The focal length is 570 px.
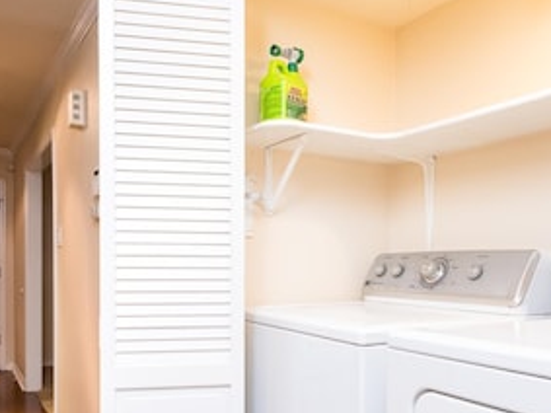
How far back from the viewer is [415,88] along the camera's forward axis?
86.2 inches

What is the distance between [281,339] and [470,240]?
2.64 feet

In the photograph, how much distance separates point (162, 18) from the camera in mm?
1492

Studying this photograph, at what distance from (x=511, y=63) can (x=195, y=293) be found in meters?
1.22

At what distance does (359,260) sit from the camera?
2.08 m

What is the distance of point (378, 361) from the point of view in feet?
3.78

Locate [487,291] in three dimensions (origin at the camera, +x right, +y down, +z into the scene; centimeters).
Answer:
(55, 22, 145)

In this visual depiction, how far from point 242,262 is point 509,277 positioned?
0.68 m

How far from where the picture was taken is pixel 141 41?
1.47m

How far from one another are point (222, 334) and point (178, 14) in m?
0.81

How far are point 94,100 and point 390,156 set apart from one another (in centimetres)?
150

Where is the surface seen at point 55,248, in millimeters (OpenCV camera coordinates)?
(-1465, 294, 3778)

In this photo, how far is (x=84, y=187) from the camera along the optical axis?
291cm

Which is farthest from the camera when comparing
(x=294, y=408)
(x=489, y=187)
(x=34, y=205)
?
(x=34, y=205)

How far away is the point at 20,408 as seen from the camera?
4269mm

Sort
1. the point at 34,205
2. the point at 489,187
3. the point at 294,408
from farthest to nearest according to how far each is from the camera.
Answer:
the point at 34,205 > the point at 489,187 > the point at 294,408

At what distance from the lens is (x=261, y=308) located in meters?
1.73

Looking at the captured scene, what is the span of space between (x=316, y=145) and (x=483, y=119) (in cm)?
53

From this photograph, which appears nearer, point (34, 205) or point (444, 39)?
point (444, 39)

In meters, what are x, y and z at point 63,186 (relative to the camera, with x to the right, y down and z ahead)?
(-1.28, -0.11, 3.49)

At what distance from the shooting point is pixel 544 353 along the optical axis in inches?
31.9

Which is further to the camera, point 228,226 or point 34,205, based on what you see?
point 34,205

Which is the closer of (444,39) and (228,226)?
(228,226)
